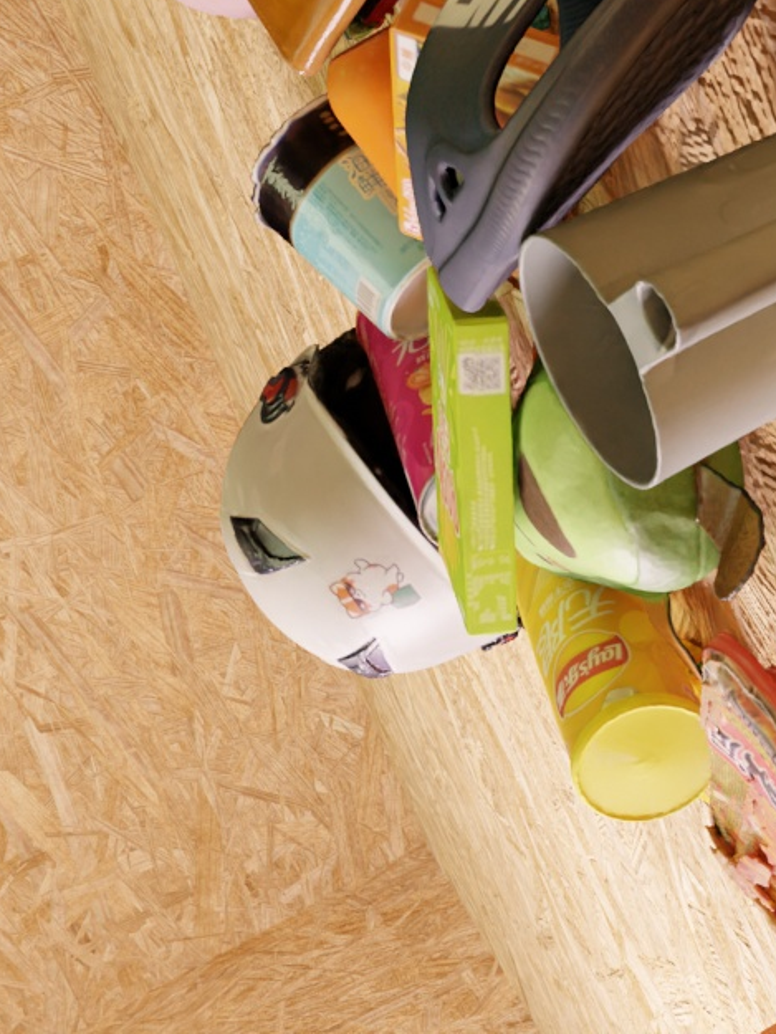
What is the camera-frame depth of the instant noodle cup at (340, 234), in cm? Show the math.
Edges: (276, 132), (419, 338)
True size across the line of sight ≈ 14.4 cm
Apparent size = sqrt((419 - 276)^2 + (338 - 132)^2) = 251 px
Focal length ≈ 1520 px
Depth = focal length * true size / apparent size = 1520 * 14.4 / 251 = 87.2 cm
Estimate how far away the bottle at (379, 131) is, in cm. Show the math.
Edges: (550, 31), (401, 232)
True size across the line of sight ≈ 12.9 cm
Apparent size = sqrt((550 - 401)^2 + (232 - 31)^2) = 250 px
Depth = focal length * true size / apparent size = 1520 * 12.9 / 250 = 78.4 cm
